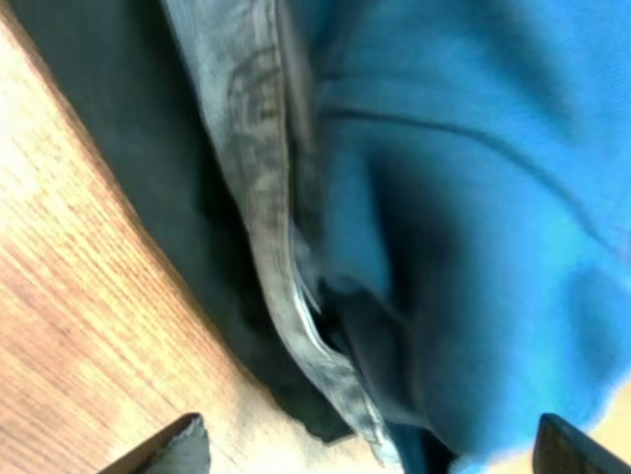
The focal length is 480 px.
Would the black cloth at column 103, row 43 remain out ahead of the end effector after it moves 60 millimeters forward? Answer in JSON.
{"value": true}

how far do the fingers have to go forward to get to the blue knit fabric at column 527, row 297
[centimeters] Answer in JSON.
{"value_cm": 3.1}

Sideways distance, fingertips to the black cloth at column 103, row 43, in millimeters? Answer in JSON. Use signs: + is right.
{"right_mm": -81}

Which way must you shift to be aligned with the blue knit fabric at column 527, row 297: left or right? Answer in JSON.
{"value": "right"}

